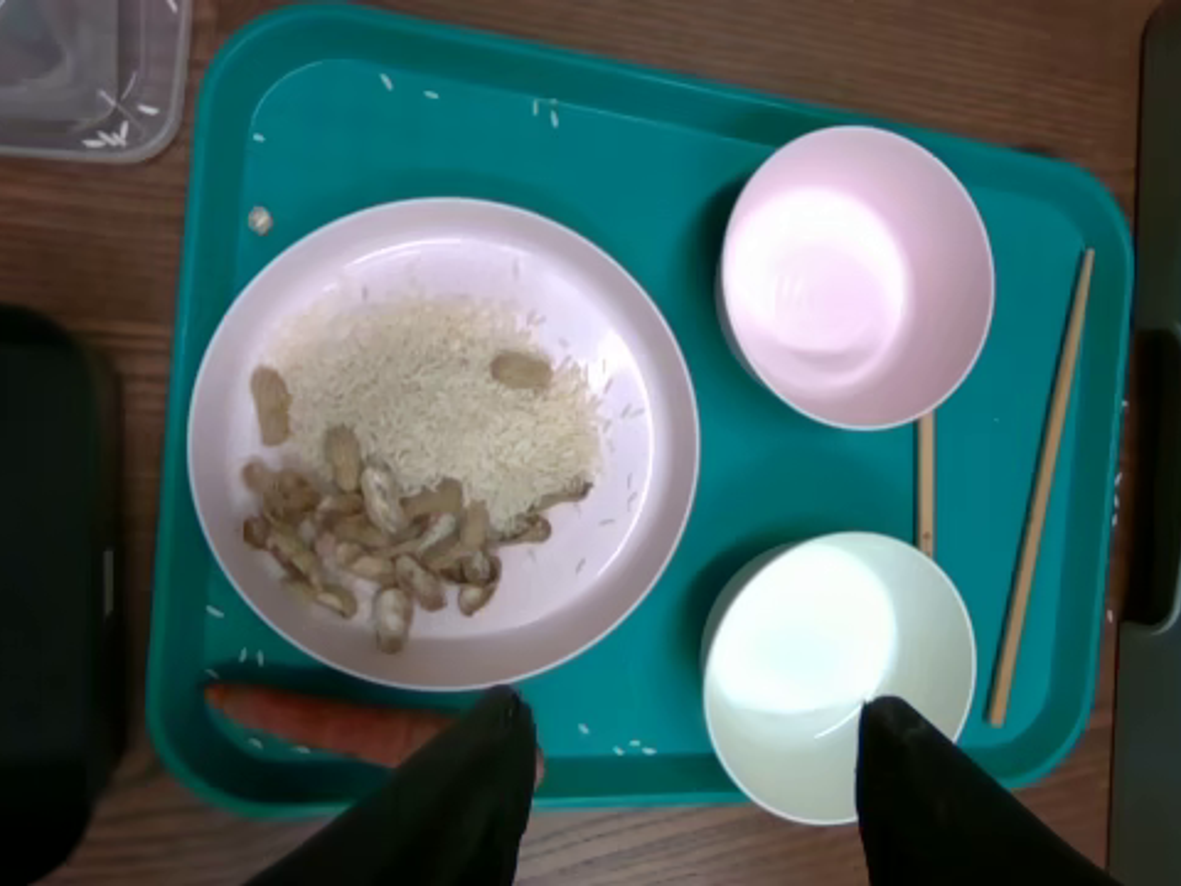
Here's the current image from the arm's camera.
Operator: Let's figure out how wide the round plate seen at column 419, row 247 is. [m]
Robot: 0.186
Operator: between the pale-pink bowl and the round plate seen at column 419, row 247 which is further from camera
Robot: pale-pink bowl
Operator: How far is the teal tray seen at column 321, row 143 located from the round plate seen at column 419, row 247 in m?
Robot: 0.053
